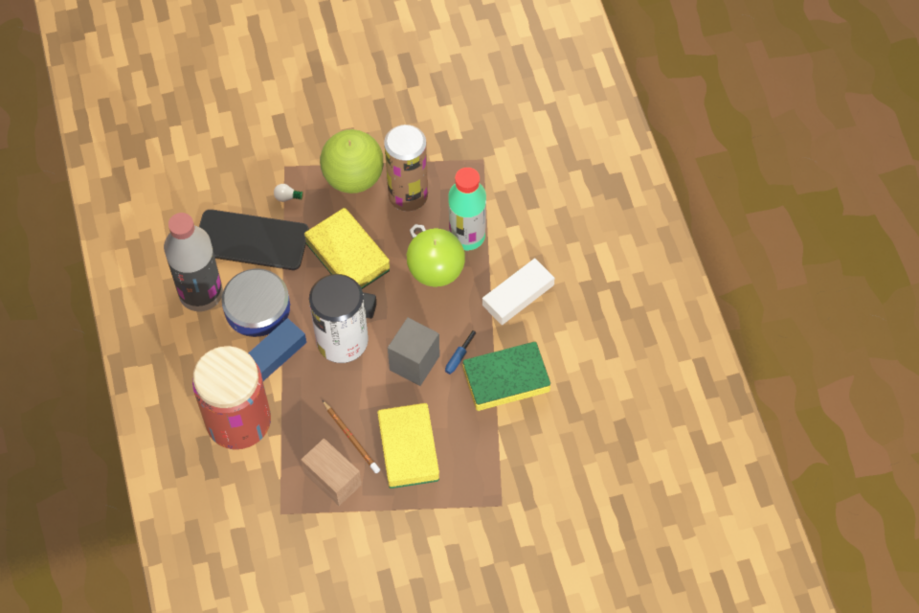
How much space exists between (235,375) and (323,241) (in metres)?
0.28

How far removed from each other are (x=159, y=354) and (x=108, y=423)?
3.016ft

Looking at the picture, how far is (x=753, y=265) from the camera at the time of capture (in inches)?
124.98

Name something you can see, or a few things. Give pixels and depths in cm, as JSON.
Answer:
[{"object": "bottle", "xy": [192, 264], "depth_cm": 207.7}, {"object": "jar", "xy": [232, 397], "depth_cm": 197.8}]

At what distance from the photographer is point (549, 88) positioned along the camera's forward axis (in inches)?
92.28

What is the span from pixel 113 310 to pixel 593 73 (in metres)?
0.73

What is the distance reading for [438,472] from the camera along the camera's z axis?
2.05 meters

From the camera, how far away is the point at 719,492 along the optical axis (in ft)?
6.78

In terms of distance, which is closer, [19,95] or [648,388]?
[648,388]

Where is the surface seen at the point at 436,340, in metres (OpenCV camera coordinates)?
(-0.029, 0.042, 2.098)

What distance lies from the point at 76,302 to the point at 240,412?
123.8cm

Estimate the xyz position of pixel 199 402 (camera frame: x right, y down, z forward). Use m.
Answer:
(-0.306, 0.113, 2.000)

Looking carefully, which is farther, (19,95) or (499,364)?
(19,95)

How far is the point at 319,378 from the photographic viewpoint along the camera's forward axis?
213.9cm

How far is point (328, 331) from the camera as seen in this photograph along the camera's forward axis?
207.1 cm

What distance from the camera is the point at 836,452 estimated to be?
9.838 feet

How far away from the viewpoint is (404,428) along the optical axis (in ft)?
6.82
